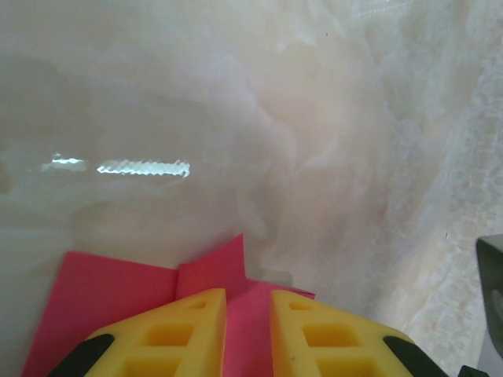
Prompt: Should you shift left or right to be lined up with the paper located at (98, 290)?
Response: Left

